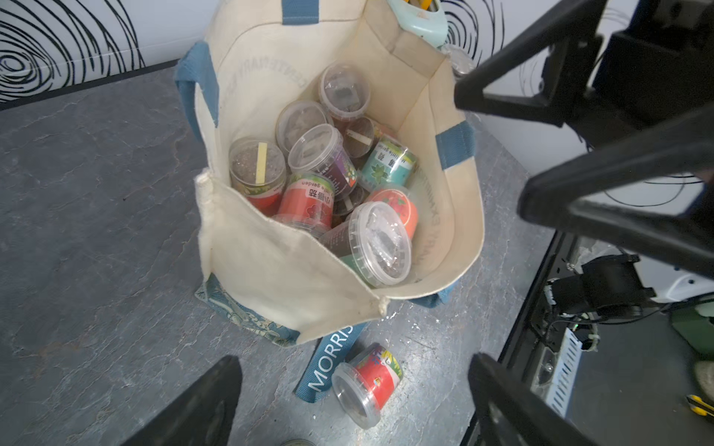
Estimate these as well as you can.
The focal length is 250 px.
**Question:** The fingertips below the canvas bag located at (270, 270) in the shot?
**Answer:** Yes.

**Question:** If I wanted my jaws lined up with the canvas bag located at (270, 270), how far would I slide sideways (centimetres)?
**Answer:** 5.8 cm to the left, roughly.

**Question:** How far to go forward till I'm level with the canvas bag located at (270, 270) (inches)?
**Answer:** Approx. 3.1 in.

